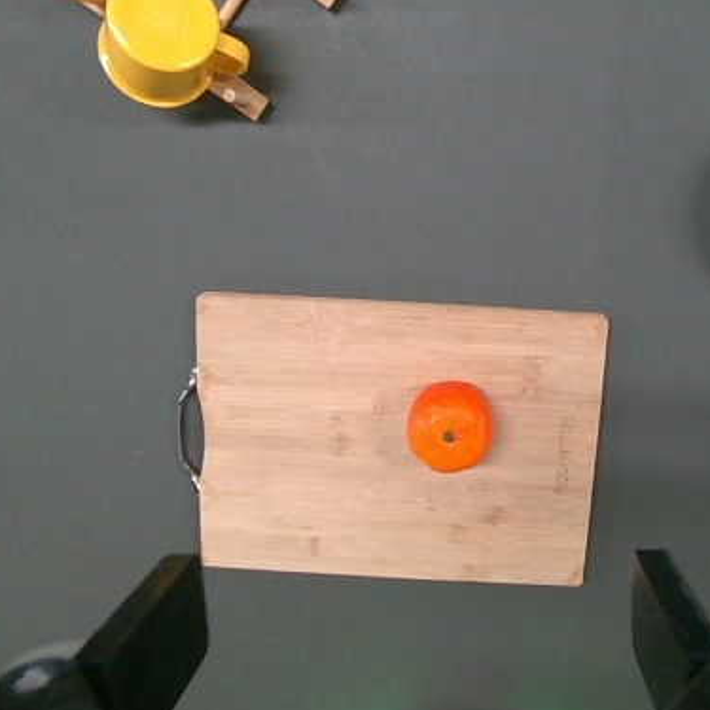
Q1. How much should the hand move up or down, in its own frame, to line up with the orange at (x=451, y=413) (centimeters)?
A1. 4 cm down.

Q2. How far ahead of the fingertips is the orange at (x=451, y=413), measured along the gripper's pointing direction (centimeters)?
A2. About 39 cm.

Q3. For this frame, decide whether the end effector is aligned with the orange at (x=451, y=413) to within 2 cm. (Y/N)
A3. N.

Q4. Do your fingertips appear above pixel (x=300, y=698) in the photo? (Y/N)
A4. Y.

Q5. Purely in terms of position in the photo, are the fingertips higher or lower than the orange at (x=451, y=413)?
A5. Lower.

